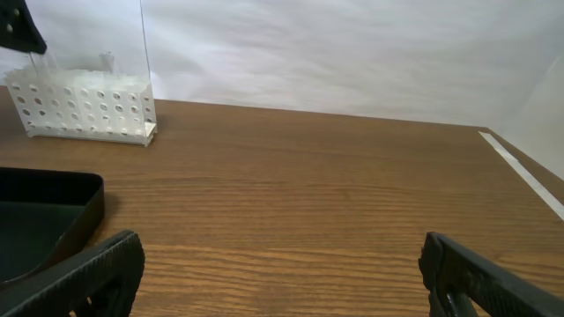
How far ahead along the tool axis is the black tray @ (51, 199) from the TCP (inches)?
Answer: 6.3
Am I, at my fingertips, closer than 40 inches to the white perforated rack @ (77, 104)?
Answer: yes
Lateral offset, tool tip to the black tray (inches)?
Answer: left: 10.7
